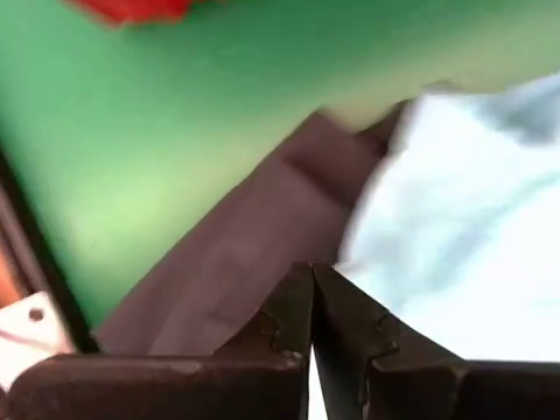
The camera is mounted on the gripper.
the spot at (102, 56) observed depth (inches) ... 8.2
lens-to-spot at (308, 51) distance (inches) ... 7.8
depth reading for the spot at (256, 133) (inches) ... 8.0
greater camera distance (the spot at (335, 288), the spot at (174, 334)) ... spot at (174, 334)
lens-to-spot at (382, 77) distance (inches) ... 7.7
